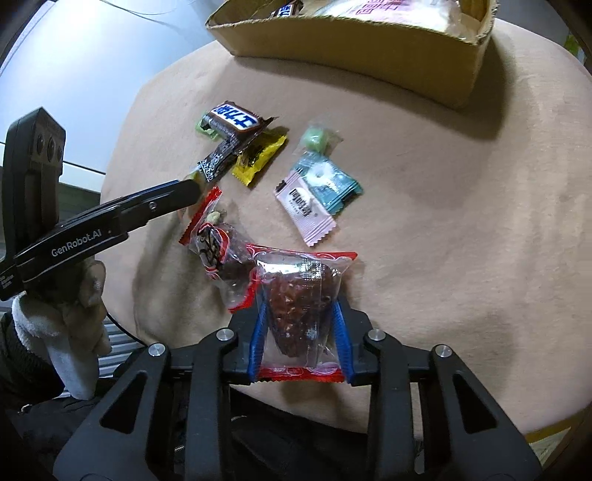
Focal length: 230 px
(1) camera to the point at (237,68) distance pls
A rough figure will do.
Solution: approx. 8 in
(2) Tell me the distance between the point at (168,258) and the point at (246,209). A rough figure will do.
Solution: approx. 4 in
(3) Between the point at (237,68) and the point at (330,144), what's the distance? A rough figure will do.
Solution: approx. 6 in
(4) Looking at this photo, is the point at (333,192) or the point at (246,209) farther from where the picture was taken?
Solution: the point at (246,209)
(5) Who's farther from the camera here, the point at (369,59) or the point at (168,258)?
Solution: the point at (168,258)
